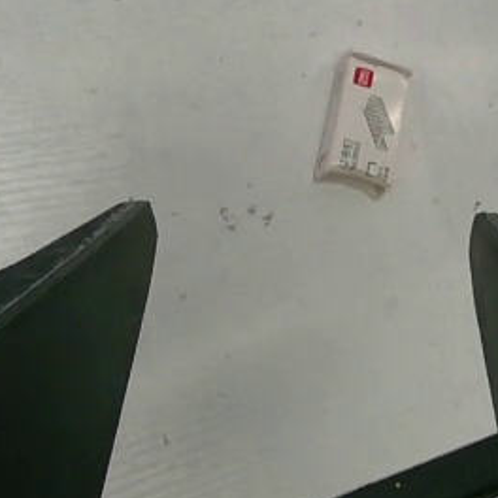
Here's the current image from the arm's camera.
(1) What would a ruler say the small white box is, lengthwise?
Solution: About 0.056 m
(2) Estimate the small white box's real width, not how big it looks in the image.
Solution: About 0.033 m
